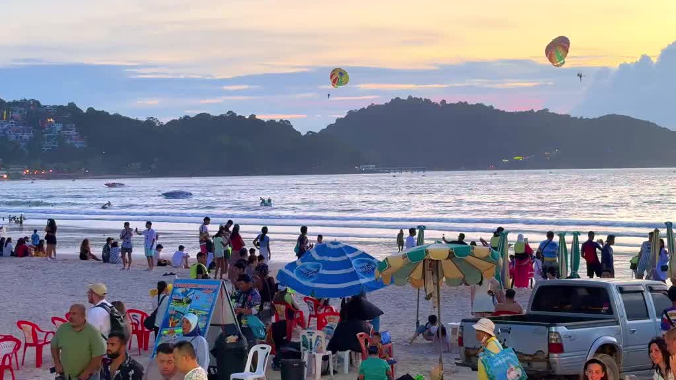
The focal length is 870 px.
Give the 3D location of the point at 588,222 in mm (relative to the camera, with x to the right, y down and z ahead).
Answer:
(17185, 2208, 59290)

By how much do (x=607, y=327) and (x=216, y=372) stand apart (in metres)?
5.08

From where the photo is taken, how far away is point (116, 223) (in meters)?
63.3

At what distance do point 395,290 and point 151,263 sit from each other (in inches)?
358

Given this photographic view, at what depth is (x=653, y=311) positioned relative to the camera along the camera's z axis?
10901 mm

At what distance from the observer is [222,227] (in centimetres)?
2503

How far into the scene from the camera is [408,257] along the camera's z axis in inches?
474

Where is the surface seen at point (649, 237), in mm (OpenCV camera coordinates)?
(7792, 1184, 21561)

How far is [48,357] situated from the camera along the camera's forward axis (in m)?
14.1

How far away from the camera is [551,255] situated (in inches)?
890

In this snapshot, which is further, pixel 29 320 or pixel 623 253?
pixel 623 253

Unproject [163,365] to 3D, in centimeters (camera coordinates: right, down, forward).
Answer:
(-126, 127, 630)

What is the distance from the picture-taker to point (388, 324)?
17.5 m

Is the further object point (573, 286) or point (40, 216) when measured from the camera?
point (40, 216)

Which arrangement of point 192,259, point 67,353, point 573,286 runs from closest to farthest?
point 67,353 → point 573,286 → point 192,259

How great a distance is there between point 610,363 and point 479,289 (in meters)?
6.68

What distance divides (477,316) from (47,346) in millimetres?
7356

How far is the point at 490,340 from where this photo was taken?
7.95 m

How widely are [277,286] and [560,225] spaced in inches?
1746

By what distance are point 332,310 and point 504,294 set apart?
13.5 feet

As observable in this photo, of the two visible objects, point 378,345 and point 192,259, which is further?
point 192,259

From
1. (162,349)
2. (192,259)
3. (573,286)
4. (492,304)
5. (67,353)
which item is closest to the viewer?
(162,349)

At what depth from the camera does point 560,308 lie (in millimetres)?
11134
